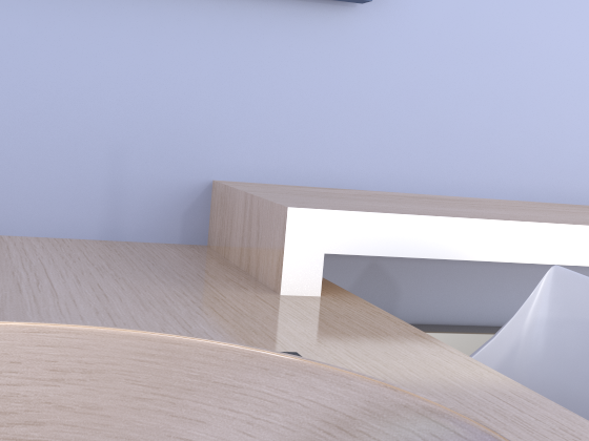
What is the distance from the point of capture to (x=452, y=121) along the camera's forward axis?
1.85 meters

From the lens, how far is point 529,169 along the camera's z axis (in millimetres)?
1919

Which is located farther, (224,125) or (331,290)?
(224,125)

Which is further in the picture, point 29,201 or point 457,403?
point 29,201

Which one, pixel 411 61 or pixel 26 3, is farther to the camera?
pixel 411 61

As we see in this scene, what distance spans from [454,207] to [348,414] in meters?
1.05

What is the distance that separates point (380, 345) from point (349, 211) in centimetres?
31

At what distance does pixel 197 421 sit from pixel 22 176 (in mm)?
1139

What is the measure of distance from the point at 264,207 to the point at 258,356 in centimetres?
78

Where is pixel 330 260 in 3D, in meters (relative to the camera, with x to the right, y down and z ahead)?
(0.07, 0.08, 1.81)

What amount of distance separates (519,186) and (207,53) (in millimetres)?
696

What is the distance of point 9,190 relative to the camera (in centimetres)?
161

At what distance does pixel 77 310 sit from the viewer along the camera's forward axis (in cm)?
108

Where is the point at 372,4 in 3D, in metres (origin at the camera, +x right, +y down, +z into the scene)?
(0.15, -0.41, 1.77)

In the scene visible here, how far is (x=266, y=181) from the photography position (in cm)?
175

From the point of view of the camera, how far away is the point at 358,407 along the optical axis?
560mm

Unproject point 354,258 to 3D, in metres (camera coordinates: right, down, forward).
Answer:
(0.12, 0.07, 1.82)

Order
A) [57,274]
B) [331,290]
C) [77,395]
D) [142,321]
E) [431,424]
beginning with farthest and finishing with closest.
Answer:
[331,290] → [57,274] → [142,321] → [77,395] → [431,424]

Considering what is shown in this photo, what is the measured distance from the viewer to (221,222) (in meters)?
1.64

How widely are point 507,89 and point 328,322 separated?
0.92m

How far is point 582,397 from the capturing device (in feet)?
4.09

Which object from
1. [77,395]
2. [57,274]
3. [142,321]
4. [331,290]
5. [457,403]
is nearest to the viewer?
[77,395]

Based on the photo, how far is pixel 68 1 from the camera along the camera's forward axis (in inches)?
62.9
